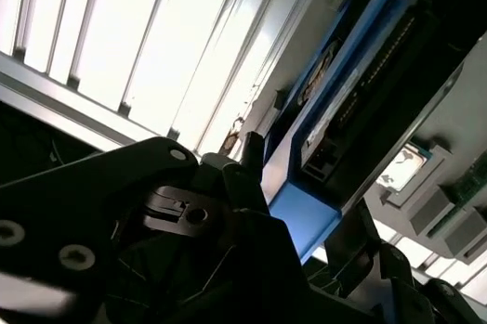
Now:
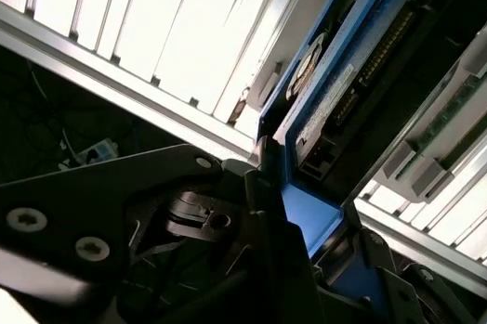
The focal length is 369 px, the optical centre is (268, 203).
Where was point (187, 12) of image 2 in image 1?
[161, 25]
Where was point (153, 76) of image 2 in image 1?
[122, 104]
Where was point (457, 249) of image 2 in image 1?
out of view
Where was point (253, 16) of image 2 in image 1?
[246, 30]
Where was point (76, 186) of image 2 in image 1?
on the gripper
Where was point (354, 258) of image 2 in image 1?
moved
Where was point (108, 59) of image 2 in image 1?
[64, 84]
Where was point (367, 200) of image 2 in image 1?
hidden
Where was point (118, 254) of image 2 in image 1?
on the gripper
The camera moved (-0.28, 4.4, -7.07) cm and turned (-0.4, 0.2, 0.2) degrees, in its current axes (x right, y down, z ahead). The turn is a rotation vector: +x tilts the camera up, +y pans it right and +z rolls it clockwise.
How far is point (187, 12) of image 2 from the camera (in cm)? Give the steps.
Same point in image 1: (161, 25)
Lens distortion: small
With the camera's turn undone = (161, 25) rotated by (0.4, -0.2, -0.2) degrees = (159, 22)
Disparity in x = 159 - 187 = -28 px
Pixels from centre = 159 - 268 = -109 px
Depth = (focal length * move right - pixels from centre * move ahead) / disparity = (369 * (-0.28) - (-109) * (-7.07)) / (-28) = (-103.32 - 770.63) / (-28) = -873.95 / (-28) = 31.2 cm
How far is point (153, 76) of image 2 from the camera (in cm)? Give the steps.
Same point in image 1: (122, 104)
Lens distortion: small
With the camera's turn undone = (122, 104) rotated by (0.4, -0.2, -0.2) degrees = (120, 102)
Disparity in x = 120 - 153 = -33 px
Pixels from centre = 120 - 268 = -148 px
Depth = (focal length * move right - pixels from centre * move ahead) / disparity = (369 * (-0.28) - (-148) * (-7.07)) / (-33) = (-103.32 - 1046.36) / (-33) = -1149.68 / (-33) = 34.8 cm
